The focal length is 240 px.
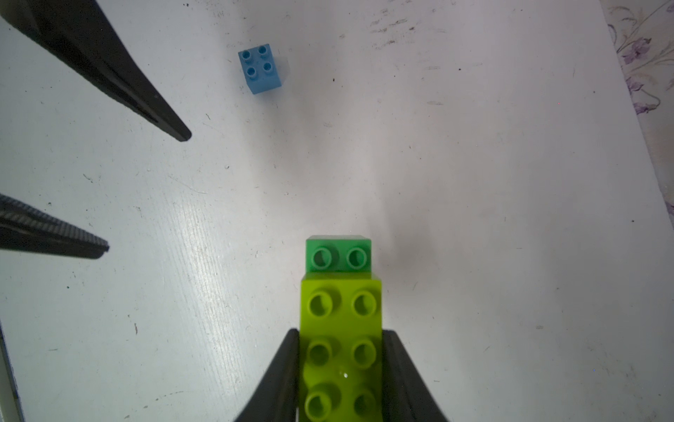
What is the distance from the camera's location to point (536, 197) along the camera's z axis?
0.260 metres

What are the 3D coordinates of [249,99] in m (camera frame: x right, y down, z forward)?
(-0.094, -0.106, 0.246)

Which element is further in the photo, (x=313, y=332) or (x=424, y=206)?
(x=424, y=206)

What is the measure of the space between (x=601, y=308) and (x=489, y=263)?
0.137 meters

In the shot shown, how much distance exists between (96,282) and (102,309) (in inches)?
0.99

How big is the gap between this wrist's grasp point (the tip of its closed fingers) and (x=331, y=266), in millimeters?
29

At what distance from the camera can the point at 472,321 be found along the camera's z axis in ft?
0.819

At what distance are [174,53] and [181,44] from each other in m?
0.011

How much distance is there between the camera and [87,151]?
0.770 ft

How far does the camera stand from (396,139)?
25.3cm

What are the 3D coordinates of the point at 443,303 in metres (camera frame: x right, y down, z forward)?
(0.109, 0.092, 0.248)

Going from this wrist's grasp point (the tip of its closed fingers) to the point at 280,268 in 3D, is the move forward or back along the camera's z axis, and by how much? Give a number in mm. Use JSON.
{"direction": "forward", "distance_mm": 145}

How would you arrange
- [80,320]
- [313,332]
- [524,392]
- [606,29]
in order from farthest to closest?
1. [606,29]
2. [524,392]
3. [80,320]
4. [313,332]

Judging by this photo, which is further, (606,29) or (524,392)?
(606,29)

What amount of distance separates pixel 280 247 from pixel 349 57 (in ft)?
0.660

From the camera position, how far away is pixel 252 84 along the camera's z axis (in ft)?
0.755

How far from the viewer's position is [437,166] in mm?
255

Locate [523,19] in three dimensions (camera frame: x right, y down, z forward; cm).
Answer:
(20.8, -20.1, 26.8)

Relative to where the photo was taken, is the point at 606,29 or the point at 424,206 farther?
the point at 606,29

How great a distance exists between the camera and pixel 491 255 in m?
0.254

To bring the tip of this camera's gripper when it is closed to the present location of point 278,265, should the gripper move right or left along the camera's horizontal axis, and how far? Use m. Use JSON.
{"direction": "left", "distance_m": 0.063}

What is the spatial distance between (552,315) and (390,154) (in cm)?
23.9

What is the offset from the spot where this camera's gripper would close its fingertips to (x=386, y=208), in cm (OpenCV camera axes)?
(4.8, -5.2, 15.4)

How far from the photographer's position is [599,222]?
263 mm

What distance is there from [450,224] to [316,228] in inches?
5.59

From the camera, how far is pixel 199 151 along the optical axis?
241 millimetres

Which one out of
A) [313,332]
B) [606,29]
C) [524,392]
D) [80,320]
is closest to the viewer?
[313,332]
